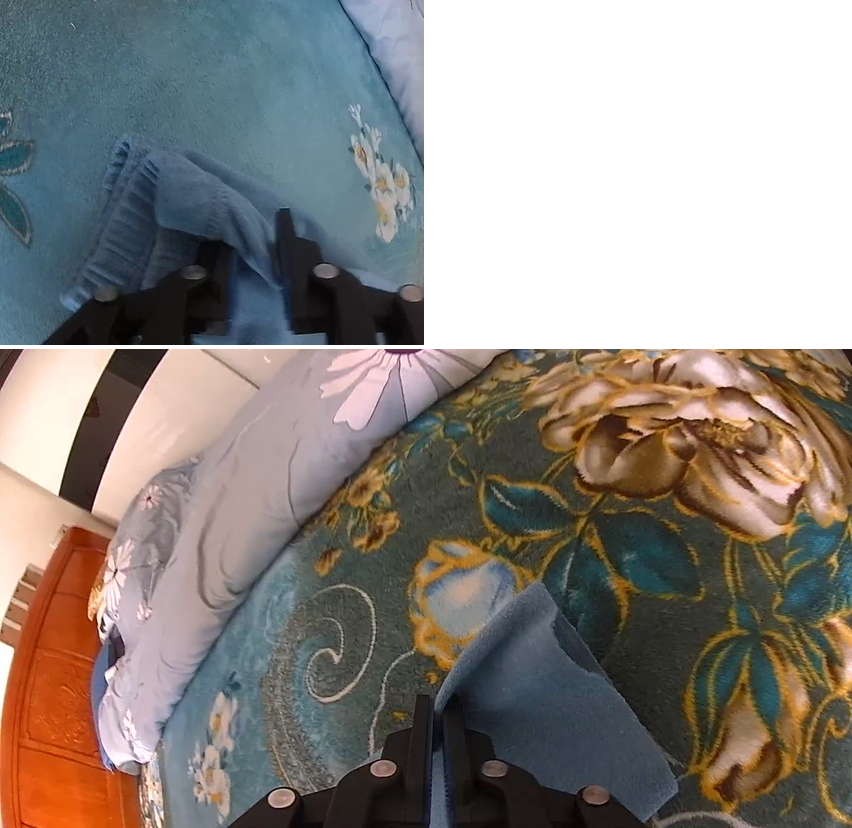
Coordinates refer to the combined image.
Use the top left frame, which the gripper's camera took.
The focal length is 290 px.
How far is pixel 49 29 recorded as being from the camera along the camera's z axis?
11.7 cm

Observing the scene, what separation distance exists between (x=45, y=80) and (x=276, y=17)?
207mm

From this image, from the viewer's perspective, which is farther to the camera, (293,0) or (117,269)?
(293,0)

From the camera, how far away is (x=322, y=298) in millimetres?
70

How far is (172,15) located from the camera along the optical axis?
164 millimetres

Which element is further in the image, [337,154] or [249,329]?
[337,154]

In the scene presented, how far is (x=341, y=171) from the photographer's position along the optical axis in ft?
0.864

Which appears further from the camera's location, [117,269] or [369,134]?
[369,134]

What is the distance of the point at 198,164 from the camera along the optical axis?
6.34 inches

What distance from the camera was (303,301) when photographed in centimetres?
7.0

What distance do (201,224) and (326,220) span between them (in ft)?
0.557

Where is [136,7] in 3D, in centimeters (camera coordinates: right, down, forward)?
(-5.0, -9.9, 14.9)

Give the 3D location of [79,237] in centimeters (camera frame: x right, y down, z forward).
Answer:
(-6.2, 3.1, 12.0)

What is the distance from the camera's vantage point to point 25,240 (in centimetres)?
10.4

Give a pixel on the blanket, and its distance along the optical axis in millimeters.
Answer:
(163, 48), 159 millimeters

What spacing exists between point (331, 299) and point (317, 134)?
0.660 ft

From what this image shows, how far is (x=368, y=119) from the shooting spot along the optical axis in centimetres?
31.9

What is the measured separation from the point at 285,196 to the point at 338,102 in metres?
0.139
